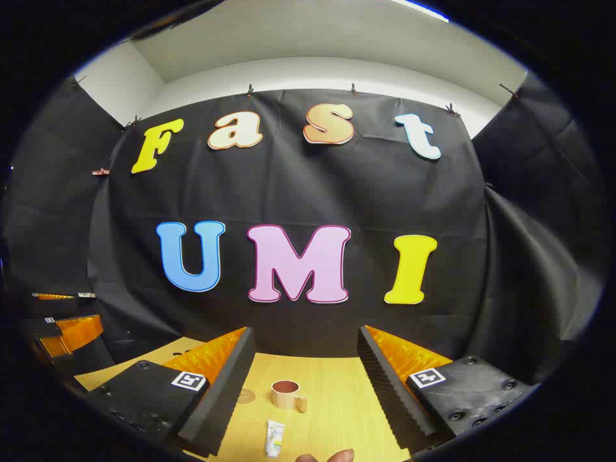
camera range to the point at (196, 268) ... 70.1 centimeters
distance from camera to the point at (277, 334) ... 71.0 centimeters
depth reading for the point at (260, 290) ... 69.2 centimeters
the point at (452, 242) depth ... 67.5 centimeters
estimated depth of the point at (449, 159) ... 68.9 centimeters
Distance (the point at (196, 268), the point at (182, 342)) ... 52.1 centimeters
